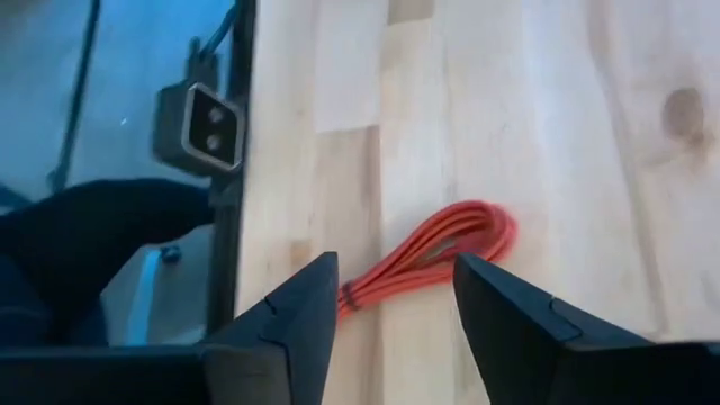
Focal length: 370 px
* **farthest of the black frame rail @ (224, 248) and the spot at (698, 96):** The black frame rail @ (224, 248).
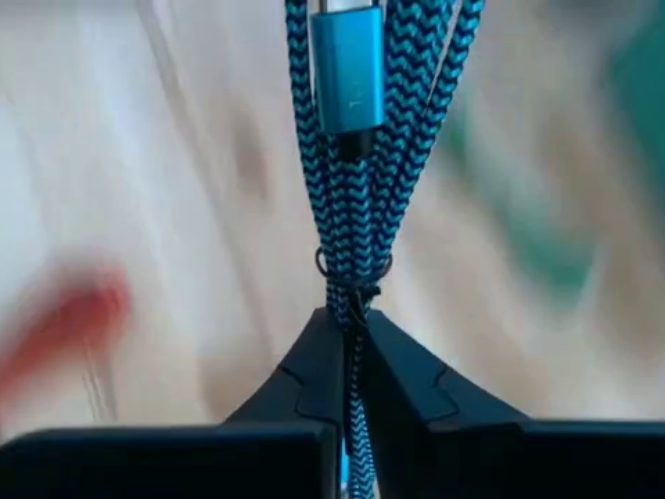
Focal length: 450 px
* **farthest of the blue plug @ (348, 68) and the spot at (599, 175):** The spot at (599, 175).
